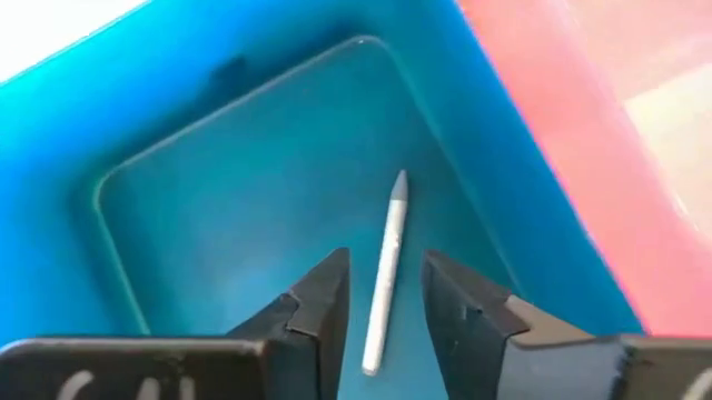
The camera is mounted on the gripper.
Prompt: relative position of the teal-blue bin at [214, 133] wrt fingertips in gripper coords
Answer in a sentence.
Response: Move the gripper 8.2 cm left, 2.7 cm up and 8.3 cm forward.

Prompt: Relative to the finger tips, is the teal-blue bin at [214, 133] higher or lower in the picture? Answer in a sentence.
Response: In the picture, the teal-blue bin at [214, 133] appears higher than the finger tips.

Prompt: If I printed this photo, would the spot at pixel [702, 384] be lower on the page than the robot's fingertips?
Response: Yes.

